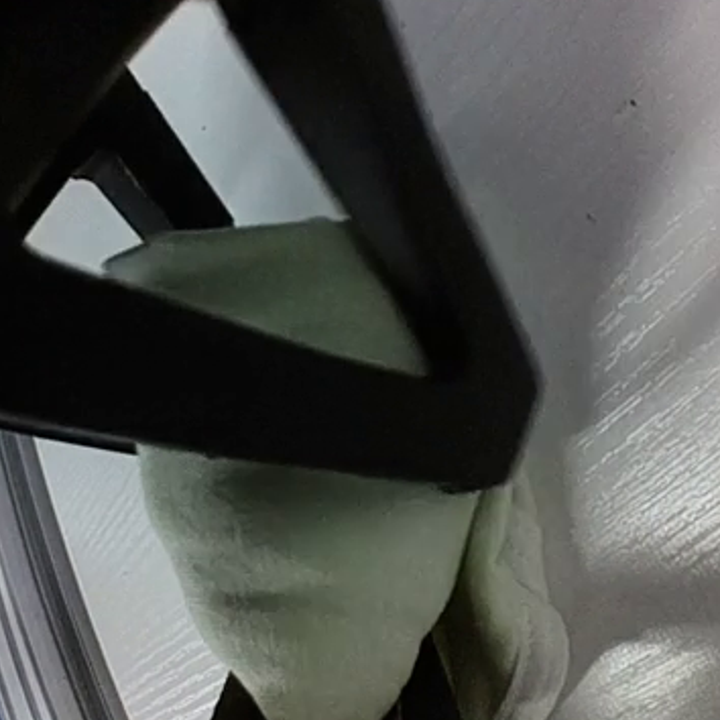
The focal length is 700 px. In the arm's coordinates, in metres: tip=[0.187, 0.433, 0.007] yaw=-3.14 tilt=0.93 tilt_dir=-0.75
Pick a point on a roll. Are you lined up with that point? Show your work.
Roll: pixel (310, 582)
Spot straight below the gripper: (399, 625)
Offset right in the picture ≈ 0.016 m, ignoring height (the point only appears left of the landing spot because of the viewpoint)
Offset up in the picture ≈ 0.019 m
Picture right, in the arm's axes = (cos(yaw), sin(yaw)) = (cos(-3.14), sin(-3.14)) = (-1.000, -0.002)
Picture up, in the arm's axes = (-sin(yaw), cos(yaw)) = (0.002, -1.000)
Move = offset right · picture right + offset up · picture up = 0.016 · (-1.000, -0.002) + 0.019 · (0.002, -1.000) = (-0.016, -0.019) m
Goal = tip + move = (0.187, 0.433) + (-0.016, -0.019) = (0.171, 0.414) m
Length of the move = √((-0.016)² + (-0.019)²) = 0.025 m
Lined up (within 0.02 m)? 0.025 ≥ 0.02, so no
